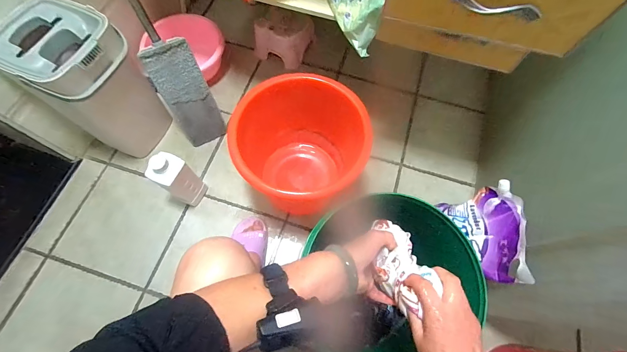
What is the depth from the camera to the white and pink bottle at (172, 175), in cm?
78.2
